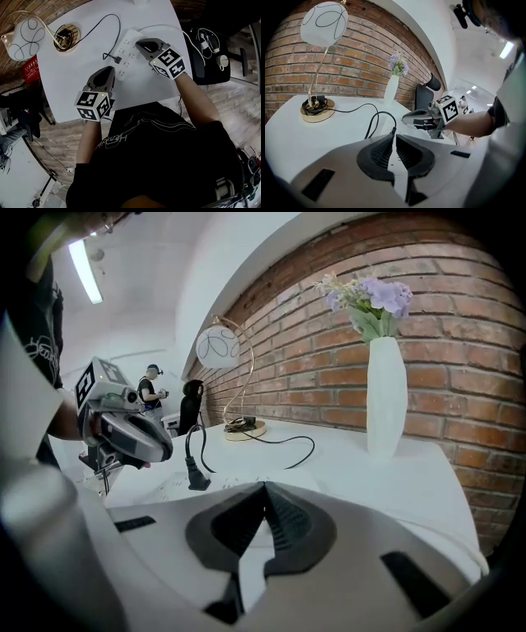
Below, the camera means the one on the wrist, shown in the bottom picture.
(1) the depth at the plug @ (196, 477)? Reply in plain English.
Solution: Around 14.0 centimetres.
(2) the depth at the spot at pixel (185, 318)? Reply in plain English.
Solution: Around 108.9 centimetres.
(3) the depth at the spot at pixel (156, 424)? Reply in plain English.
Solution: Around 17.1 centimetres.
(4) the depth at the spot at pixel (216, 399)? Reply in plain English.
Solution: Around 113.9 centimetres.
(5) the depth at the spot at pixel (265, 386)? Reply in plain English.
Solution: Around 57.9 centimetres.
